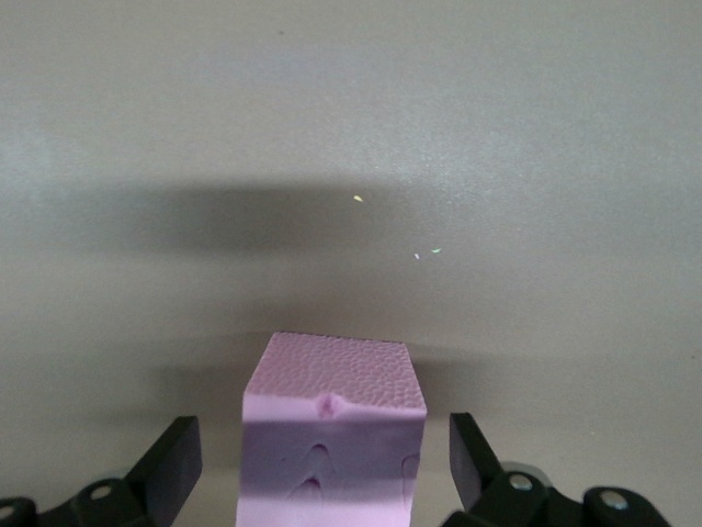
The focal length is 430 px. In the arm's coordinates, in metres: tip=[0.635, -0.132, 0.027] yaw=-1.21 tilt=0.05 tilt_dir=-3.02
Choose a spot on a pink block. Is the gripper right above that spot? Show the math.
Pink block: pixel (331, 434)
Spot straight below the gripper: (325, 419)
Error right in the image ≈ 0.004 m
Error up in the image ≈ 0.007 m, ignoring height (the point only appears below the landing spot because of the viewpoint)
Image right, in the arm's axes = (cos(yaw), sin(yaw)) = (cos(-1.21), sin(-1.21)) = (0.353, -0.936)
Image up, in the arm's axes = (-sin(yaw), cos(yaw)) = (0.936, 0.353)
Move = error right × image right + error up × image up = 0.004 × (0.353, -0.936) + 0.007 × (0.936, 0.353) = (0.008, -0.001) m
Goal = tip + move = (0.635, -0.132) + (0.008, -0.001) = (0.643, -0.133) m
Length of the move = √(0.008² + (-0.001)²) = 0.008 m
Lined up (within 0.02 m)? 0.008 < 0.02, so yes
